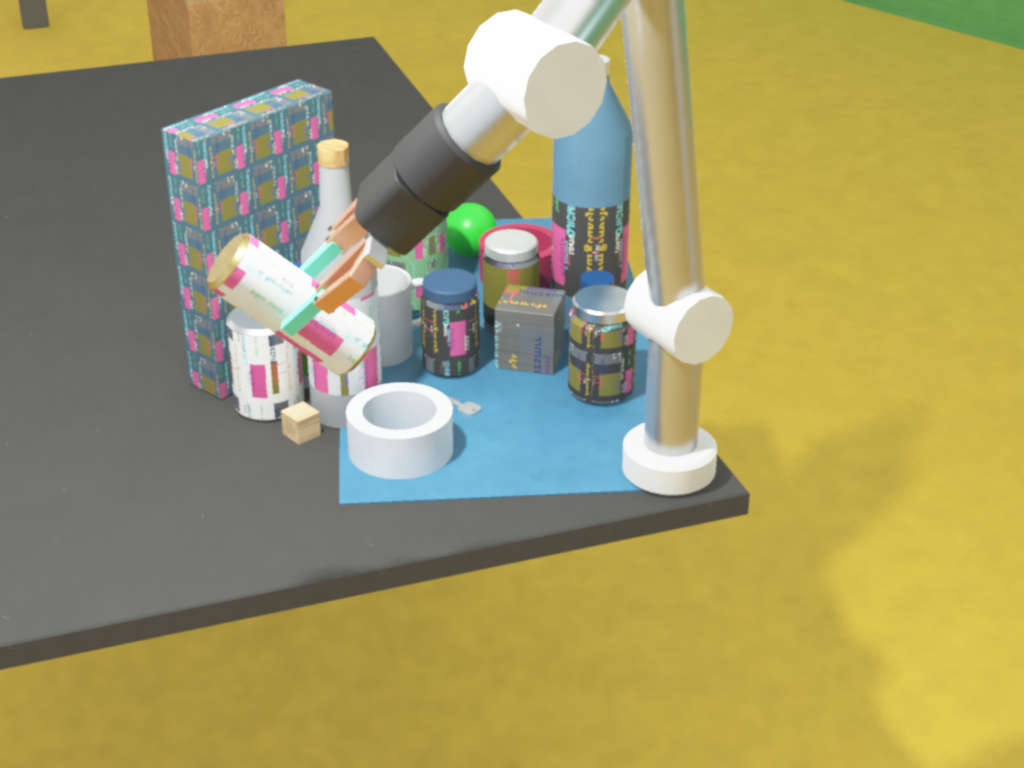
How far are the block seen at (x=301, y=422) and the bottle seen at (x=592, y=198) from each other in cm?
Approximately 41 cm

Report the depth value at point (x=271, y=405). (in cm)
Approximately 174 cm

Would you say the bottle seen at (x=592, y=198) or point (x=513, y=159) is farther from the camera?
Point (x=513, y=159)

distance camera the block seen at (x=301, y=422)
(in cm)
Approximately 171 cm

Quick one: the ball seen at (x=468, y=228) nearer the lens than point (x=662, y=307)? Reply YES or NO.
NO

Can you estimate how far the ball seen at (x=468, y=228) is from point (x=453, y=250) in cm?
Approximately 4 cm

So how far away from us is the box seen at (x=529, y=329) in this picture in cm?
Approximately 181 cm

